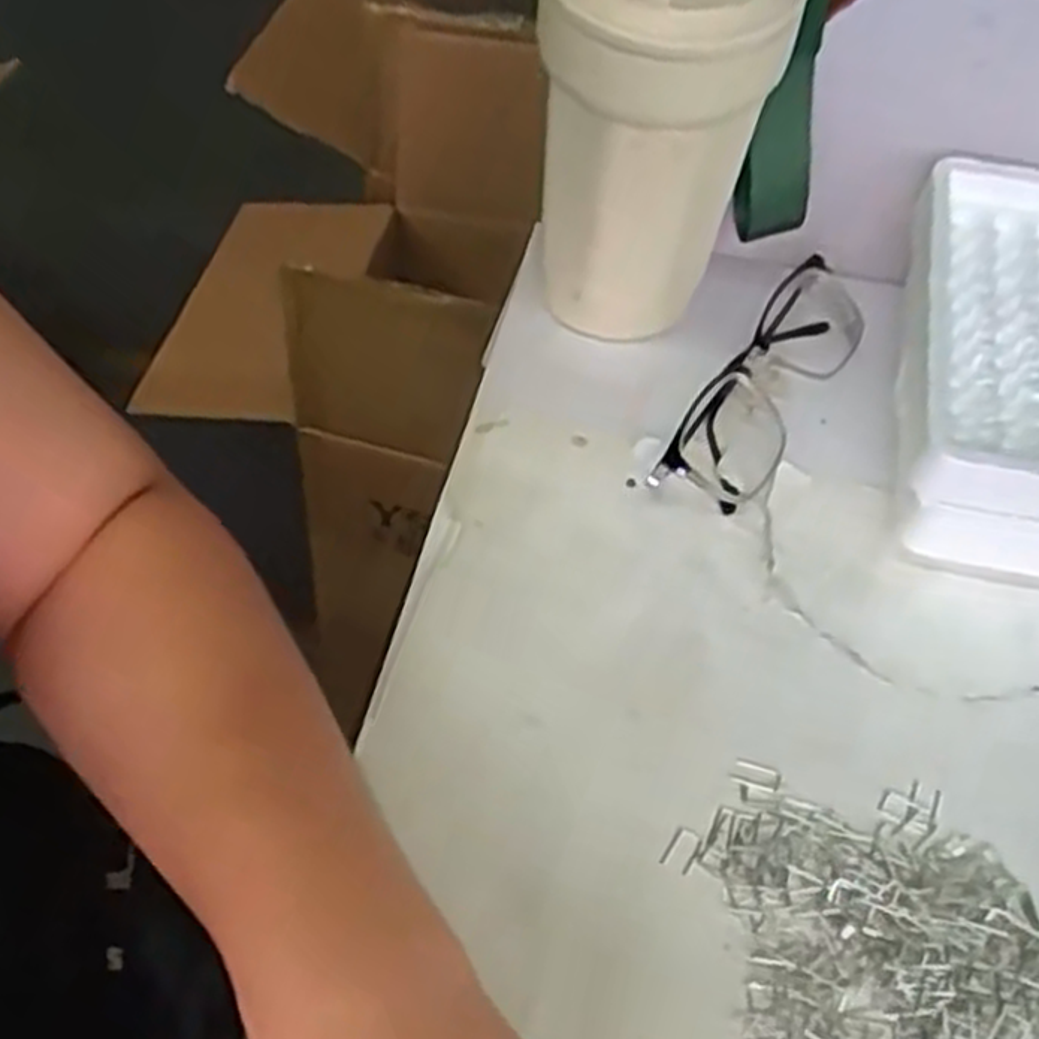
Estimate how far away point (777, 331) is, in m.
0.439
